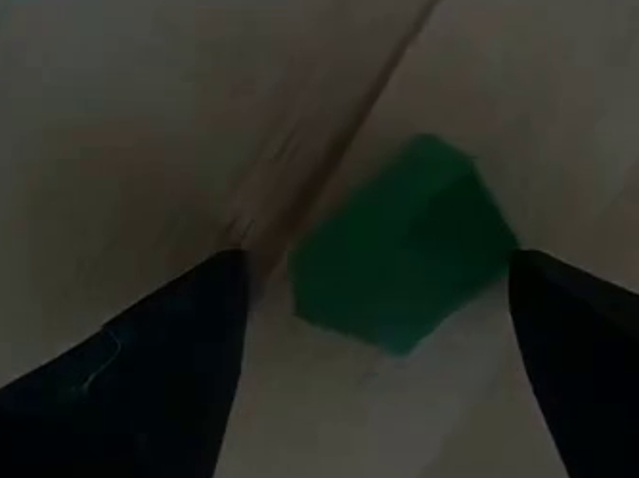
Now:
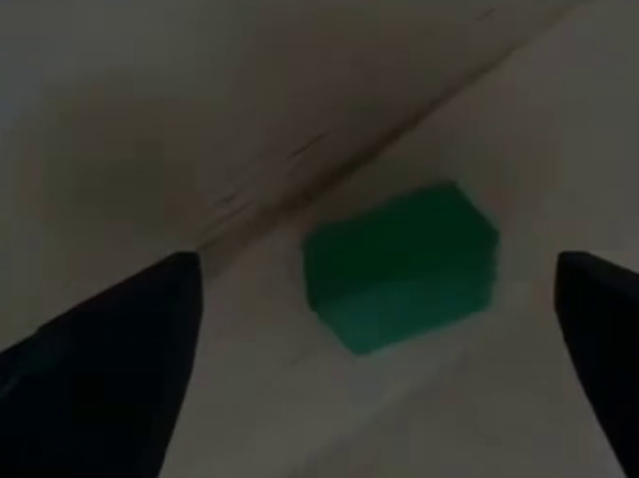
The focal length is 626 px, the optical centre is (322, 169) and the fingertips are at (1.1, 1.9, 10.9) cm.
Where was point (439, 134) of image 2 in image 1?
[418, 78]
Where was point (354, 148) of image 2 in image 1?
[347, 114]
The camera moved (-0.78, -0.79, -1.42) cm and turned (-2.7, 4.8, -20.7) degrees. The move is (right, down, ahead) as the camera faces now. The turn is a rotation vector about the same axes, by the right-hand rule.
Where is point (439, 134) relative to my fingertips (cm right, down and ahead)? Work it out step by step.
Match in image 1: (418, 78)
Lens distortion: small
With the camera's turn undone = (418, 78) rotated by (2.7, -4.8, 20.7) degrees = (397, 80)
Parallax in y = 80 − 134 = -54 px
Pixels from centre = 80 − 169 = -89 px
Depth = (focal length × move down − pixels from centre × move ahead) ÷ parallax = (626 × (-0.79) − (-89) × (-1.42)) ÷ (-54) = (-494.54 − 126.38) ÷ (-54) = -620.92 ÷ (-54) = 11.5 cm
Right of the camera = (x − centre x) × depth ÷ focal length = (439 − 322) × 11.5 ÷ 626 = 2.1 cm
Down from the camera = (y − centre y) × depth ÷ focal length = (134 − 169) × 11.5 ÷ 626 = -0.6 cm
From the fingertips = (right, down, depth) − fingertips = (2.1, -0.6, 11.5) − (1.1, 1.9, 10.9) = (1.0, -2.5, 0.6) cm
Between the fingers? no
